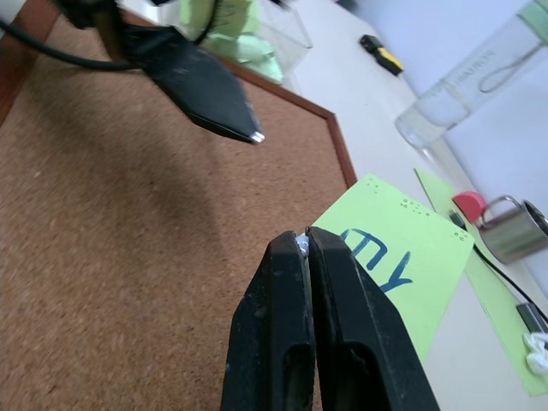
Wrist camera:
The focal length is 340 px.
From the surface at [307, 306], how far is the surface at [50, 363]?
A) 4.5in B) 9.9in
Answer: A) 4.5in
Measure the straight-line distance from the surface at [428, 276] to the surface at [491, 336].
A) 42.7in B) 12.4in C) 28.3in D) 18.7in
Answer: B) 12.4in
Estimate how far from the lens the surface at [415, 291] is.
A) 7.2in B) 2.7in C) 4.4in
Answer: C) 4.4in
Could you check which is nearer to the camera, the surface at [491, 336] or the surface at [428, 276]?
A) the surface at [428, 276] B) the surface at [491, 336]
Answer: A) the surface at [428, 276]
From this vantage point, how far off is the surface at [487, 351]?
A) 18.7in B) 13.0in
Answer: B) 13.0in
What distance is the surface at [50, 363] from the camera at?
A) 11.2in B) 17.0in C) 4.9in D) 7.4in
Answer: C) 4.9in
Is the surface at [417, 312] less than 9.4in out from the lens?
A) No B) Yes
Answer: B) Yes
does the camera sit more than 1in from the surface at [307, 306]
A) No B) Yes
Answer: B) Yes
